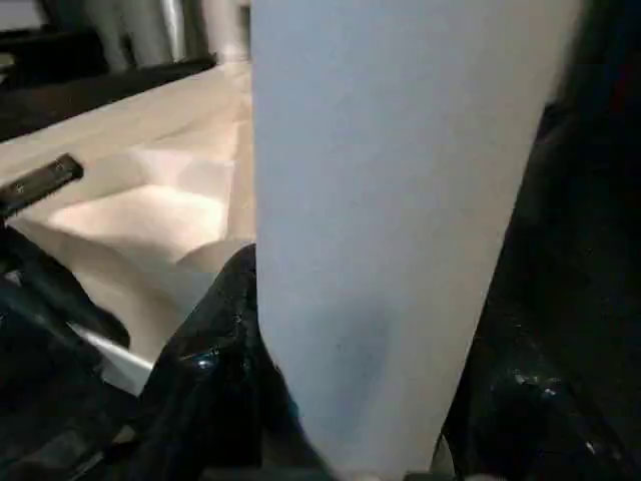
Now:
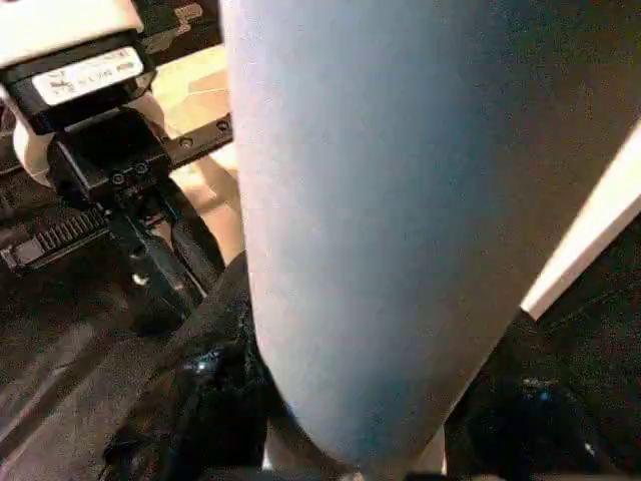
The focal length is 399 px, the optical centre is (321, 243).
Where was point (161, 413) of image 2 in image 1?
on the gripper
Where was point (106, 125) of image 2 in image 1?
out of view
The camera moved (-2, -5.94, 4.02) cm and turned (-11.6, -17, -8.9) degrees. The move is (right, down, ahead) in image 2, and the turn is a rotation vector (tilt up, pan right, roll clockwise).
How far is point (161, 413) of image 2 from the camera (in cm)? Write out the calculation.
Match in image 1: it moves with the camera, so can't triangulate
Depth by eye ≈ 6.1 cm
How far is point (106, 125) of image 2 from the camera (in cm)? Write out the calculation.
Match in image 1: out of view, so can't triangulate
Depth by eye ≈ 19.0 cm
